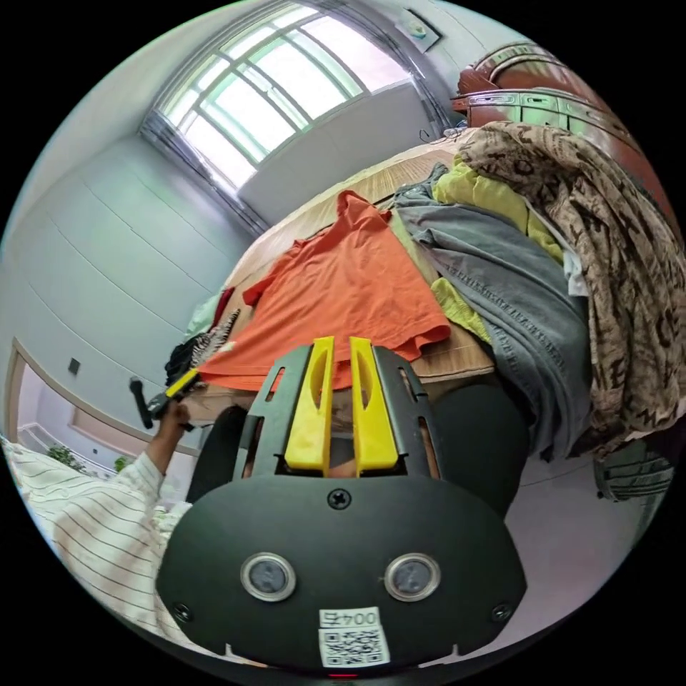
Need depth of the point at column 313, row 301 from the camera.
0.51 meters
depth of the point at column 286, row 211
2.00 meters
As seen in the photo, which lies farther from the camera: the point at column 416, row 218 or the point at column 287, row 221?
The point at column 287, row 221
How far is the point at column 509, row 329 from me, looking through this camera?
0.19 meters
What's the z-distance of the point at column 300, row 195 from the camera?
1.82 meters
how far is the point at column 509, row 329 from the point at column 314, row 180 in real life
2.34 meters
